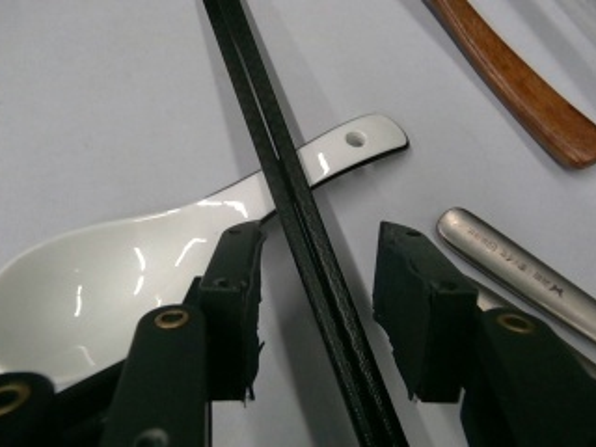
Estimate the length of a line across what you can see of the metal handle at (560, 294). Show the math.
Physical span: about 1.1 cm
Opposite edges: (548, 312), (570, 281)
Span in the image = sqrt((570 - 548)^2 + (312 - 281)^2) = 38 px
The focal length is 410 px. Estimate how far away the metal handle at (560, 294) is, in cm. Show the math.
Depth = focal length * physical span / span in the image = 410 * 1.1 / 38 = 11.9 cm
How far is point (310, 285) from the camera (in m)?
0.097
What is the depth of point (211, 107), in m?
0.147
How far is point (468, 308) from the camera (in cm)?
6.8
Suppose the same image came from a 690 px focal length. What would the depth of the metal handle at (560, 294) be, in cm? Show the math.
Depth = focal length * physical span / span in the image = 690 * 1.1 / 38 = 20.0 cm
